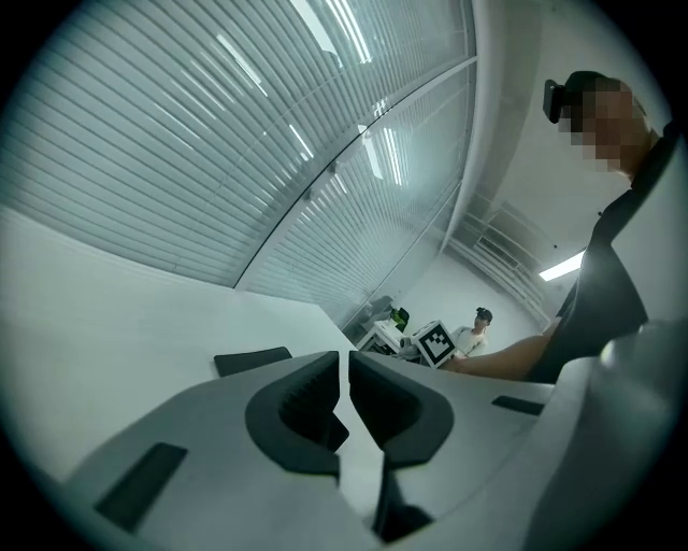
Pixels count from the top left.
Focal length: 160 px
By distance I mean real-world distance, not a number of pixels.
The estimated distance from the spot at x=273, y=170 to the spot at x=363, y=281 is 1.01 metres.
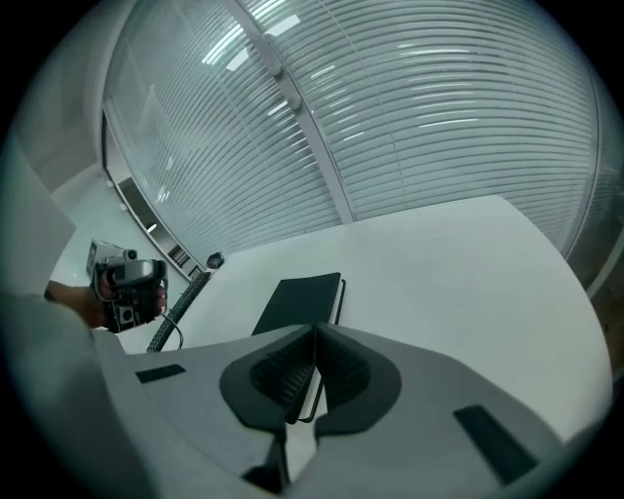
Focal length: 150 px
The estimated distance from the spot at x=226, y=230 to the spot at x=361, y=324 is 0.72 metres.
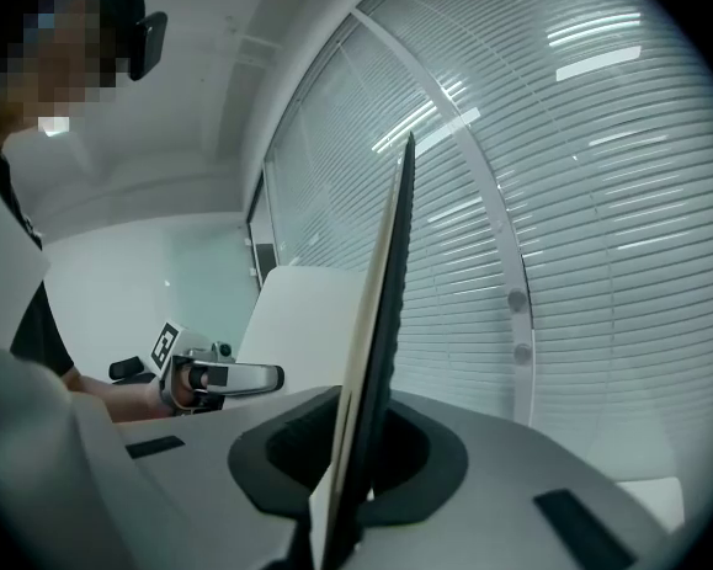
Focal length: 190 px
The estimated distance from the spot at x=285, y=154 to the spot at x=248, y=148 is 1.14 metres.
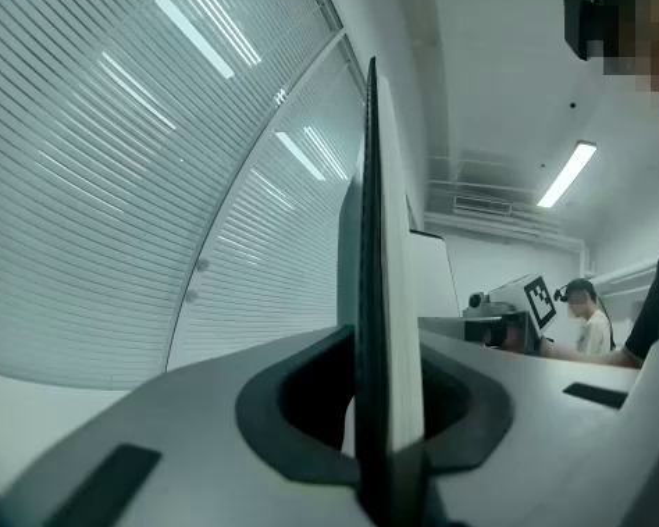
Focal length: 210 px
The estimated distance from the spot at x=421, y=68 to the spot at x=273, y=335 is 3.27 metres.
